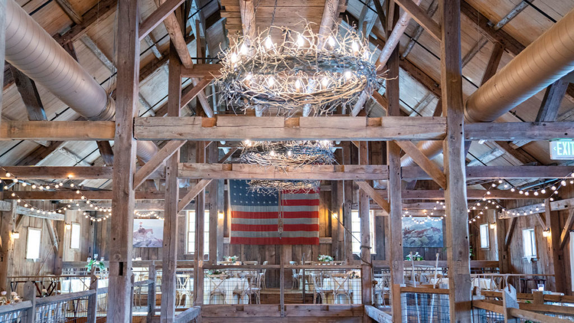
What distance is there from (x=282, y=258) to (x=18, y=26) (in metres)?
8.53

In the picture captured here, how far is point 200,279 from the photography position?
11469 mm

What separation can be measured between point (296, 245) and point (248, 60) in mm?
13619

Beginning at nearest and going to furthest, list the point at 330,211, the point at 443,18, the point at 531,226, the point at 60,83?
the point at 60,83 < the point at 443,18 < the point at 531,226 < the point at 330,211

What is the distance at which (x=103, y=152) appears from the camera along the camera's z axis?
34.4 ft

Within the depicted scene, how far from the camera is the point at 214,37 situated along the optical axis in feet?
43.8

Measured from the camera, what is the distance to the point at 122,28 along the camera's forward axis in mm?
6398

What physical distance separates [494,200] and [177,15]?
1230cm

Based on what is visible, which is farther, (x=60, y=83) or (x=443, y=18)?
(x=443, y=18)

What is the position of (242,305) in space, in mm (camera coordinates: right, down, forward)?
(-983, 3224, 11359)

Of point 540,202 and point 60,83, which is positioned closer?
point 60,83

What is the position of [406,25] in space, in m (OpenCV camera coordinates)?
(1.87, -2.13, 7.98)

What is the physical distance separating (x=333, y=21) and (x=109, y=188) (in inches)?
500

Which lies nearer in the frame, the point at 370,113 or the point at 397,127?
the point at 397,127

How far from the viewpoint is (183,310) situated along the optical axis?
1096 cm

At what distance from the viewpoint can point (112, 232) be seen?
6.04 metres

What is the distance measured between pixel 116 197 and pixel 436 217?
15.5 m

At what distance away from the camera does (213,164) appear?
9.80 m

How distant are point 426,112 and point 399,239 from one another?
241 inches

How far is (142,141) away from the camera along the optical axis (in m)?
10.0

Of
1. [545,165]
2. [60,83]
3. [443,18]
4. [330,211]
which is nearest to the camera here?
[60,83]

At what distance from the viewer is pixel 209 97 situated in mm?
15109

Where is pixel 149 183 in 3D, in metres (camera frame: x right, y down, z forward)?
(-4.90, 0.79, 18.12)
